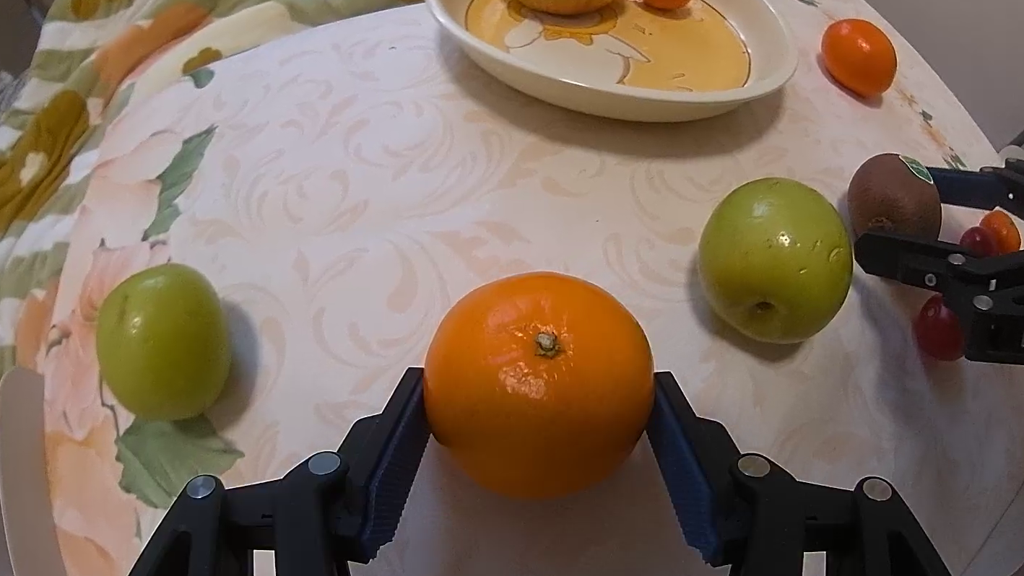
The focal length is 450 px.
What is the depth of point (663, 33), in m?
0.224
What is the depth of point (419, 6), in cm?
23.6
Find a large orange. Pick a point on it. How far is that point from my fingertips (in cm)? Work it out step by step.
Where the fingertips would meet: pixel (540, 381), depth ≈ 13.1 cm
Large orange: pixel (537, 369), depth ≈ 8.9 cm
Forward = object depth − fingertip depth = 8.9 − 13.1 = -4.2 cm
Right of the fingertips ≈ -0.1 cm
Down from the fingertips ≈ -1.4 cm
Straight-line distance = √(forward² + right² + down²) = √((-4.2)² + (-0.1)² + (-1.4)²) = 4.4 cm
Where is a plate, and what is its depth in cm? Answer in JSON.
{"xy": [630, 59], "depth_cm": 20.8}
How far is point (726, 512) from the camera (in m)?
0.064
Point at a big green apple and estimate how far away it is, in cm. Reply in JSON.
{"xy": [774, 245], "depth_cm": 11.4}
